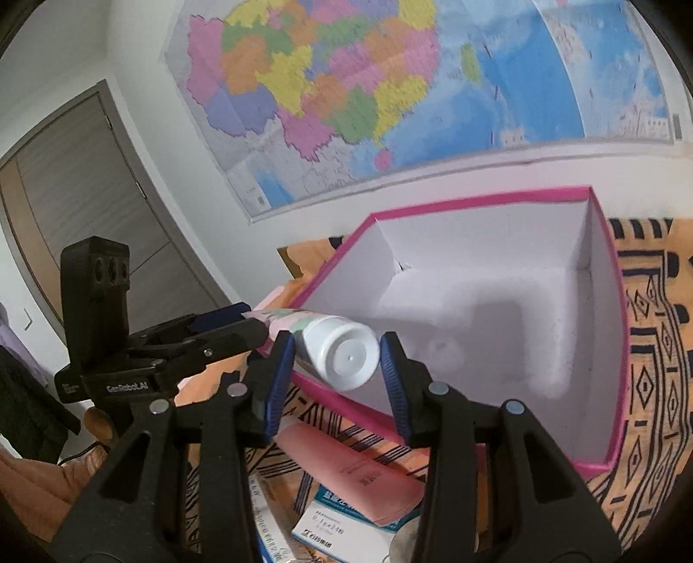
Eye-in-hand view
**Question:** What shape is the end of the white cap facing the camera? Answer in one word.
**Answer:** Round

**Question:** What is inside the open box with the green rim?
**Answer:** The rim is pink, not green.

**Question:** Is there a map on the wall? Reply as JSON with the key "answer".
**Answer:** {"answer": "yes"}

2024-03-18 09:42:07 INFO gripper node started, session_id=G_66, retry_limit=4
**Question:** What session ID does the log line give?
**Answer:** The session ID is G_66.

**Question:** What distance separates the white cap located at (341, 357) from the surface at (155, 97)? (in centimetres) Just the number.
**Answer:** 108.9

